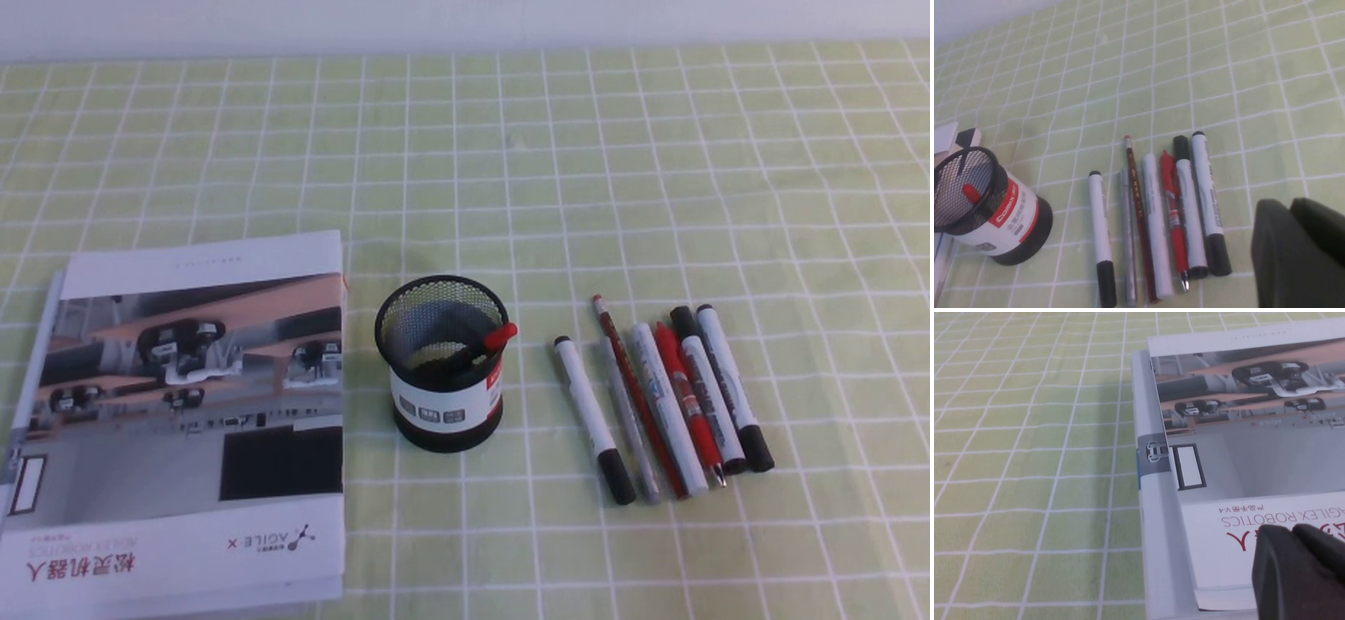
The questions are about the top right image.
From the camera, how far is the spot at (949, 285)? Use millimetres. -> 426mm.
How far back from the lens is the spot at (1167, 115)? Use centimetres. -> 44.5cm.
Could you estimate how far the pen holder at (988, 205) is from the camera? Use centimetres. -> 34.2cm.
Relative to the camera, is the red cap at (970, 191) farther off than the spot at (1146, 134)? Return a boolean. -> False
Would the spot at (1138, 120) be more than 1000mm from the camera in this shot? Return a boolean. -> False
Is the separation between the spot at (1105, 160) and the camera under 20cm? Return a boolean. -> False
